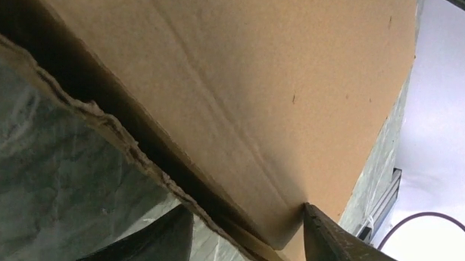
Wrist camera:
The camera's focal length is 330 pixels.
distance from camera to the cardboard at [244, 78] - 9.5 centimetres
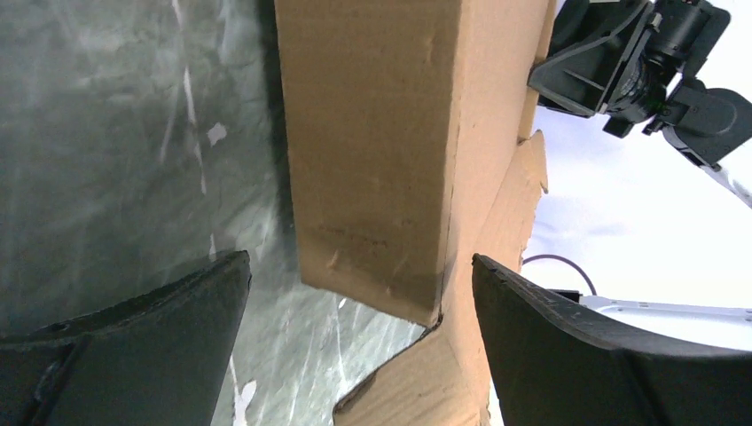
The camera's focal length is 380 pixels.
distance from camera to the box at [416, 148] - 12.2 centimetres
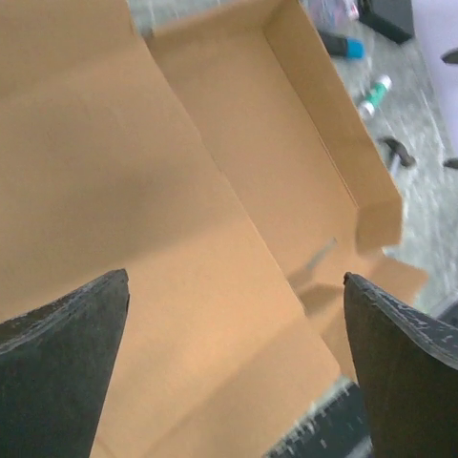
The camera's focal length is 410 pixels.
distance from camera to the box at [91, 150] - 27.8 centimetres
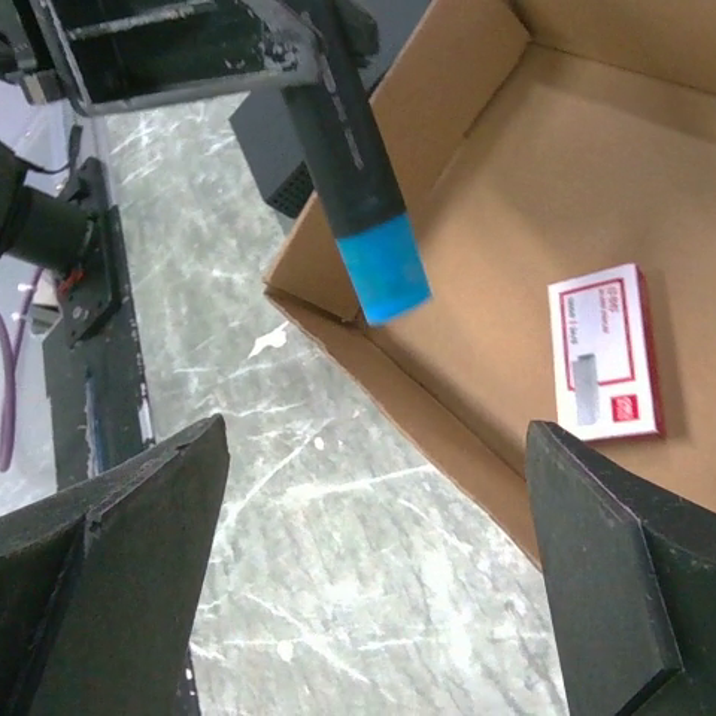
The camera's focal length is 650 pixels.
distance from camera to the small red-and-white carton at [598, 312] - 25.8 centimetres
